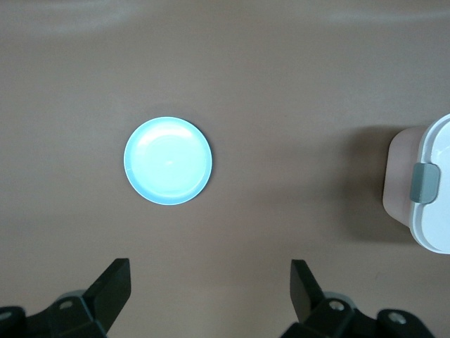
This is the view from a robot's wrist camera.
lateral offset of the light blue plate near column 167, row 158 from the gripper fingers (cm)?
Left: 11.8 cm
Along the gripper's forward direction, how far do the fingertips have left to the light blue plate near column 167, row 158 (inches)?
16.8 in
